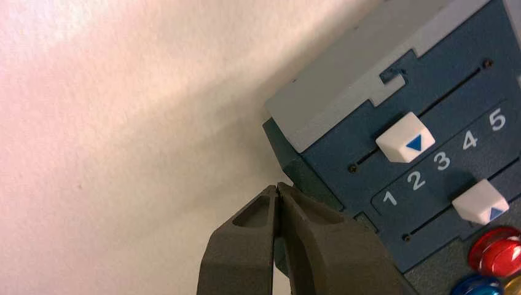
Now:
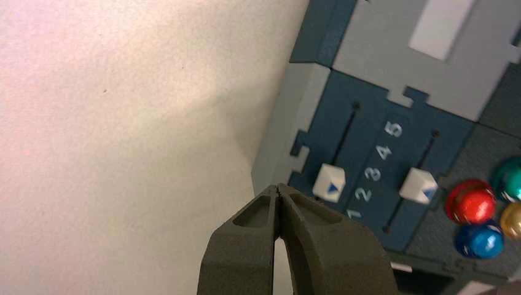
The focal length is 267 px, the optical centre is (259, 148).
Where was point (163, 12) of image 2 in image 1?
[114, 98]
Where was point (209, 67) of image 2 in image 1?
[176, 148]
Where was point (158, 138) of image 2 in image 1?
[134, 224]
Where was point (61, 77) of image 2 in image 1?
[13, 181]
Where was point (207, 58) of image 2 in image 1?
[172, 138]
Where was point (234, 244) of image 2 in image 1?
on the gripper
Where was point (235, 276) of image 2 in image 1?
on the gripper
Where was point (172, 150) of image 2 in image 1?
[151, 234]
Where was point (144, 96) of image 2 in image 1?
[111, 187]
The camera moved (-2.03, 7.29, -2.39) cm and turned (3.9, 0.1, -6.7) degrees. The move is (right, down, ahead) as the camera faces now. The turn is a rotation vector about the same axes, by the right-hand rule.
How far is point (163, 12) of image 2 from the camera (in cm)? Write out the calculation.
In image 1: (114, 98)
Lens distortion: small
With the camera's turn undone = (114, 98) rotated by (-3.9, -0.1, 6.7) degrees = (121, 100)
Shift in y = 100 − 12 = 88 px
Pixels from centre = 100 − 148 = -48 px
Depth = (focal length × move down − pixels from centre × move ahead) ÷ shift = (267 × 7.29 − (-48) × (-2.39)) ÷ 88 = (1946.43 − 114.72) ÷ 88 = 1831.71 ÷ 88 = 20.8 cm
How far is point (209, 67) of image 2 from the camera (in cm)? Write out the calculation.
In image 1: (176, 148)
Lens distortion: small
With the camera's turn undone = (176, 148) rotated by (-3.9, -0.1, 6.7) degrees = (175, 156)
Shift in y = 156 − 67 = 89 px
Pixels from centre = 156 − 148 = 8 px
Depth = (focal length × move down − pixels from centre × move ahead) ÷ shift = (267 × 7.29 − 8 × (-2.39)) ÷ 89 = (1946.43 − (-19.12)) ÷ 89 = 1965.55 ÷ 89 = 22.1 cm
